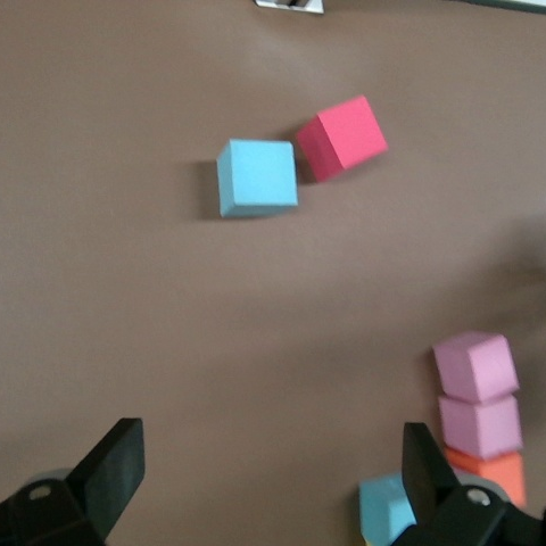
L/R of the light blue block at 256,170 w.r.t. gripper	Left
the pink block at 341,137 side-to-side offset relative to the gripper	2.0 inches right
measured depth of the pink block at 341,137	17.4 inches
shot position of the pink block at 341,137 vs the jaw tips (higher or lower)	Higher
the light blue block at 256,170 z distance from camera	15.9 inches
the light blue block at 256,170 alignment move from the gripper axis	1.2 inches left, 5.5 inches up
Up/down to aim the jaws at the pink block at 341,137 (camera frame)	Up
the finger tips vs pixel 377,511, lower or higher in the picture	Higher
